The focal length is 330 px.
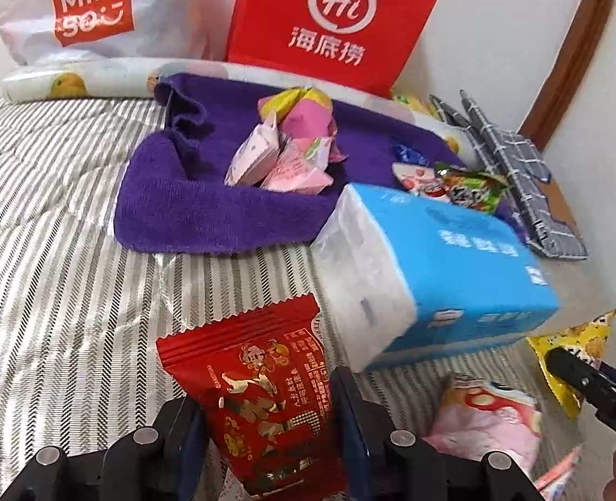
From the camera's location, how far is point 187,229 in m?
0.167

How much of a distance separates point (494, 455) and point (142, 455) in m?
0.088

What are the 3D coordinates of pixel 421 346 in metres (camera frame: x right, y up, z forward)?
(0.056, -0.045, 0.152)

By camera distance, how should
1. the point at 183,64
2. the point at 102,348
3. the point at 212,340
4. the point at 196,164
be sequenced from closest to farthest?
the point at 212,340
the point at 102,348
the point at 196,164
the point at 183,64

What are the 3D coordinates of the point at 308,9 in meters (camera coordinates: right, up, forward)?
(0.009, 0.293, 0.327)

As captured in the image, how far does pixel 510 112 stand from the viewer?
2.085 feet

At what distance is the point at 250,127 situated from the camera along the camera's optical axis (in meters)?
0.303

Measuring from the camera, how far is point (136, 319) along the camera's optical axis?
139 millimetres

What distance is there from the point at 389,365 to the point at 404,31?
411 mm

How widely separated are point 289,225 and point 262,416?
118 millimetres

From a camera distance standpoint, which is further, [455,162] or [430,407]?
[455,162]

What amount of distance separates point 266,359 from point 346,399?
0.028 m

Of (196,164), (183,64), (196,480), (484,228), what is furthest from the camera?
(183,64)

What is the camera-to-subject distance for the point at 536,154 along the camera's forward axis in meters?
0.556

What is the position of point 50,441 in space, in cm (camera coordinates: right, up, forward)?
(-9.9, -7.1, 8.4)

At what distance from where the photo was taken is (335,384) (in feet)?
0.340

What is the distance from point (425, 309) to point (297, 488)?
0.270 feet

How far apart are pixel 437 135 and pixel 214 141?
11.90 inches

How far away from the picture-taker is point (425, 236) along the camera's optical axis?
15.7 cm

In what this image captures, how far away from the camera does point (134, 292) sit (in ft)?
0.487

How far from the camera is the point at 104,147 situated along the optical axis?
0.739 feet

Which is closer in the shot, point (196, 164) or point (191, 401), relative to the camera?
point (191, 401)

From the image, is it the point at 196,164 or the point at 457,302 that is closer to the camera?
the point at 457,302
